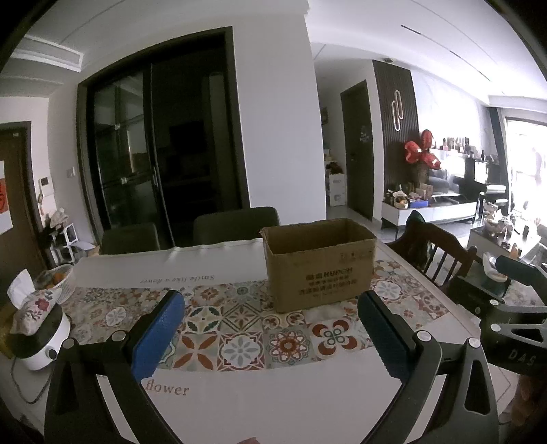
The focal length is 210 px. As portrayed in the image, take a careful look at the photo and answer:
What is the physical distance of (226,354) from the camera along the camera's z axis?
345 millimetres

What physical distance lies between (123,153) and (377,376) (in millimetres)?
2085

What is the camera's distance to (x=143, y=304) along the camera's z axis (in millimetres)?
489

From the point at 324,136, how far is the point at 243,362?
4.59 meters

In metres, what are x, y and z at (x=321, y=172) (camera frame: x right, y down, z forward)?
(0.392, -0.460, 1.546)

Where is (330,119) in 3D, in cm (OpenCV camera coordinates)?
(119.1, -226.3, 366.4)

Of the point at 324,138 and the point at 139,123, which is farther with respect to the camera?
the point at 324,138

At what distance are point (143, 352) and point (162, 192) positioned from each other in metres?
1.79

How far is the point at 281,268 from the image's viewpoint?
1.290ft

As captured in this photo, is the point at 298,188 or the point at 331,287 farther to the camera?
the point at 298,188

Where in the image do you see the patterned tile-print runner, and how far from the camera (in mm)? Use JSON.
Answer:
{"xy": [239, 328], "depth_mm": 410}

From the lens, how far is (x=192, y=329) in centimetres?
40.9

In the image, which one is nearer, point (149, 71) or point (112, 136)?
point (149, 71)

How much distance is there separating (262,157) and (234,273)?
1.07 meters

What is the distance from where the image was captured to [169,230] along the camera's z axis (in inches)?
66.86

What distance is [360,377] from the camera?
10.32 inches

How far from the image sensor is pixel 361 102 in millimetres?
2486

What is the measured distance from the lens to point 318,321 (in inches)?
15.98
